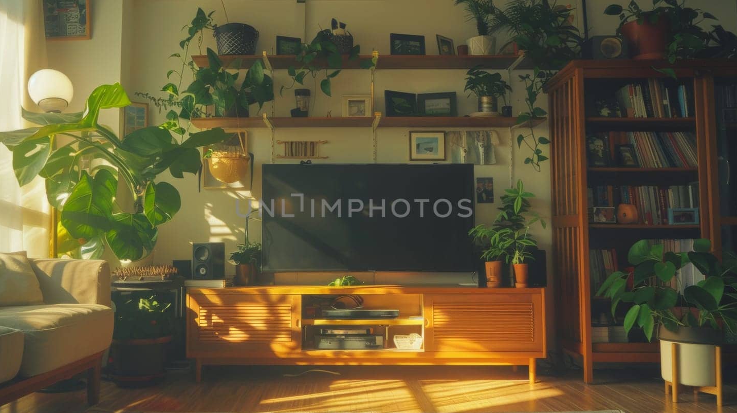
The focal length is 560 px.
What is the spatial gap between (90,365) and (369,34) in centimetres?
255

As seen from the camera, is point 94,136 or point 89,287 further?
point 94,136

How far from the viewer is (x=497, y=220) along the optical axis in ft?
11.3

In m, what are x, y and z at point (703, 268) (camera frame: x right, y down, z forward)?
(1.59, 0.29, 2.73)

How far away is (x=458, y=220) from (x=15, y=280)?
237 cm

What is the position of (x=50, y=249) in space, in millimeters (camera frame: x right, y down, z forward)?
(-1779, 243, 3106)

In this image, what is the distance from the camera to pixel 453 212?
3.50 m

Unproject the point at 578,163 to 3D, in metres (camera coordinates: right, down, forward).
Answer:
(1.18, -0.24, 3.20)

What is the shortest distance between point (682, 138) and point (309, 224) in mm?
2266

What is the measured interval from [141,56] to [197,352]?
77.3 inches

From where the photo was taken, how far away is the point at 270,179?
11.4 feet

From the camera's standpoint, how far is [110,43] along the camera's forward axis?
3476 millimetres

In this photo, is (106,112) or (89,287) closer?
(89,287)

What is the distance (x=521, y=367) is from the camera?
344 centimetres

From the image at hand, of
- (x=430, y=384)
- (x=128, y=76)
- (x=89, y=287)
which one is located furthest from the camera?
(x=128, y=76)

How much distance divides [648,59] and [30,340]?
3.36 metres

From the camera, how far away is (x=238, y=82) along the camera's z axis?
3.66 meters

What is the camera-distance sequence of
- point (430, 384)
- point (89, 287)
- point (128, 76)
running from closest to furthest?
point (89, 287)
point (430, 384)
point (128, 76)

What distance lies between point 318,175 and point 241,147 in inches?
21.8

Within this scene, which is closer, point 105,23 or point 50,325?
point 50,325

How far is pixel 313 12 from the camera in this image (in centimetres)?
372

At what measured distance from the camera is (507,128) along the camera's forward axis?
3.70 meters

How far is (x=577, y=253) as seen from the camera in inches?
127
